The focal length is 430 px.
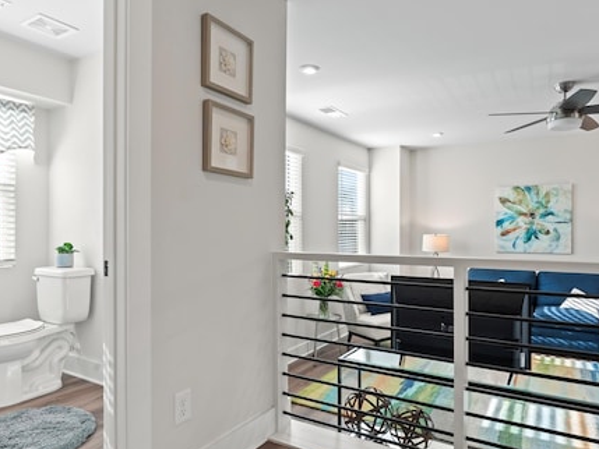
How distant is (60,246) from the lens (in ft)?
11.1

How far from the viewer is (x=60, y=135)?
3397mm

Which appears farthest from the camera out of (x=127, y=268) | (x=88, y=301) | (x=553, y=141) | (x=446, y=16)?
(x=553, y=141)

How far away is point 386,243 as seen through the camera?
608cm

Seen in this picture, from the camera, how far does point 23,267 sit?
3.32m

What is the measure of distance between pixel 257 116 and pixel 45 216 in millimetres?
2247

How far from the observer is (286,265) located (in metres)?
2.32

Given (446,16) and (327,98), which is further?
(327,98)

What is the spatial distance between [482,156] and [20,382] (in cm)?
564

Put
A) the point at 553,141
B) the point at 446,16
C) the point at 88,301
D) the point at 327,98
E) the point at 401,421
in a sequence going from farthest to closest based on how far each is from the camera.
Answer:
the point at 553,141
the point at 327,98
the point at 88,301
the point at 446,16
the point at 401,421

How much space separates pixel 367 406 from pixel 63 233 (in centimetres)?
261

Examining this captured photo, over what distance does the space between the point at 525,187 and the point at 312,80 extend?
11.8ft

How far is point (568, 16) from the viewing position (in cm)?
239

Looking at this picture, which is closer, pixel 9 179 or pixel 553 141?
pixel 9 179

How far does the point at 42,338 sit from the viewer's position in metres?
2.99

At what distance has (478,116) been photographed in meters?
4.51

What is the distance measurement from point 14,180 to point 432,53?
10.4 ft

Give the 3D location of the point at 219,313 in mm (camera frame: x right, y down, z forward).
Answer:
(-351, 395, 1927)

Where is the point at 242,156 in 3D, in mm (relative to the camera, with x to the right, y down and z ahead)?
(-264, -316, 2021)

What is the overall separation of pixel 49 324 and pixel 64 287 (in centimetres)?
30

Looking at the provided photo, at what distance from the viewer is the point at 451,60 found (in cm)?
308

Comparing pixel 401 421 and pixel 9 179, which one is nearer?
pixel 401 421

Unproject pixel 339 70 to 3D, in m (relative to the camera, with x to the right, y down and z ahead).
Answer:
(0.32, -1.19, 3.29)
